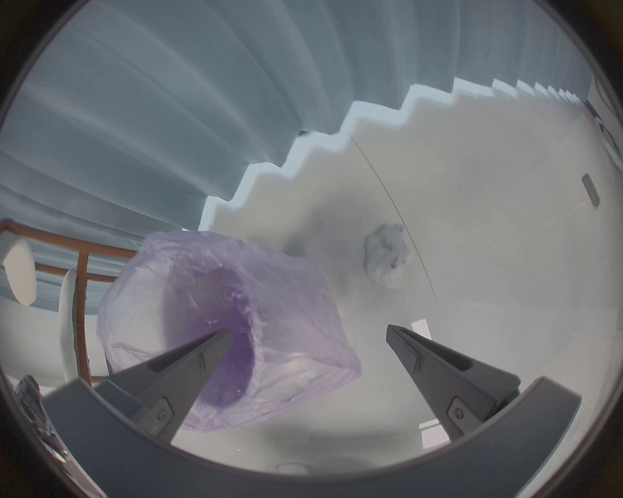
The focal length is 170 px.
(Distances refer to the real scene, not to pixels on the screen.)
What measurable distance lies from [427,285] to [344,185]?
11.38 inches

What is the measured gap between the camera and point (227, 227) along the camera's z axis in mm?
525

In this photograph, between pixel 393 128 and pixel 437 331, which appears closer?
pixel 437 331

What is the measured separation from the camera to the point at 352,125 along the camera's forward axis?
42.4 cm

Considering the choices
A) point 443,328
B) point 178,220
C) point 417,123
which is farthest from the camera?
point 178,220

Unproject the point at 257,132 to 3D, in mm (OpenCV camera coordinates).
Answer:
(-121, -269, 330)

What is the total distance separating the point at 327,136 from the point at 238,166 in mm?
288

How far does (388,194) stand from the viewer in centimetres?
34.8

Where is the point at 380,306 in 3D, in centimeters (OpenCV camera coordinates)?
(13.8, 11.1, 30.6)

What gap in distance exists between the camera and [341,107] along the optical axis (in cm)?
35.6

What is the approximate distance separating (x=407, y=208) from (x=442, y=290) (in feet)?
0.594

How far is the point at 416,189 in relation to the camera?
1.064 feet

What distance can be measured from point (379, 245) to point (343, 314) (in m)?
0.158

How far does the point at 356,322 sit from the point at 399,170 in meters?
0.356

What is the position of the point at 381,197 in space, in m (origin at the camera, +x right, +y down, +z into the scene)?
(0.159, -0.115, 0.353)

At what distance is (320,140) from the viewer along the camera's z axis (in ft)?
1.482

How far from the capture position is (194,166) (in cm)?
36.2

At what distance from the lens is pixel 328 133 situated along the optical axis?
400 millimetres

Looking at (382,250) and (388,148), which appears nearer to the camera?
(382,250)

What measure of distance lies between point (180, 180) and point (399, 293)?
69.2cm

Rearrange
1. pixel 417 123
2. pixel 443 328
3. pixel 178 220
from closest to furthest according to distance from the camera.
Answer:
pixel 443 328, pixel 417 123, pixel 178 220

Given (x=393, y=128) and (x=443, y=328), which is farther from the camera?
(x=393, y=128)

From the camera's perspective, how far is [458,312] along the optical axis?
0.796 feet
